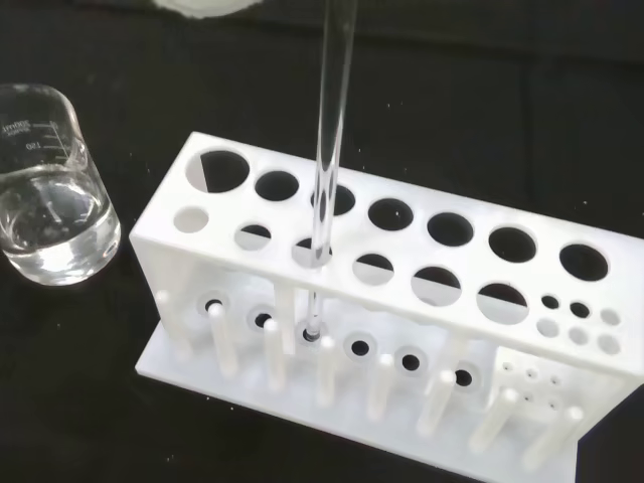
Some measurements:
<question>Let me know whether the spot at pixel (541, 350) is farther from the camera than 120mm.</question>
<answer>yes</answer>
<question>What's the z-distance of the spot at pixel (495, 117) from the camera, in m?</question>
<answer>0.451m</answer>
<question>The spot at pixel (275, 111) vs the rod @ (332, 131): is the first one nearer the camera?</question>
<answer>no</answer>
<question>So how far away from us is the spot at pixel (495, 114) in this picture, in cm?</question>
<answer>45.3cm</answer>
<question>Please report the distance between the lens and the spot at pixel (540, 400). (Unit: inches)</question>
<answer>12.4in</answer>
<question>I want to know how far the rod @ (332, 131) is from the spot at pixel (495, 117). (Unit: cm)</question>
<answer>28.9cm</answer>
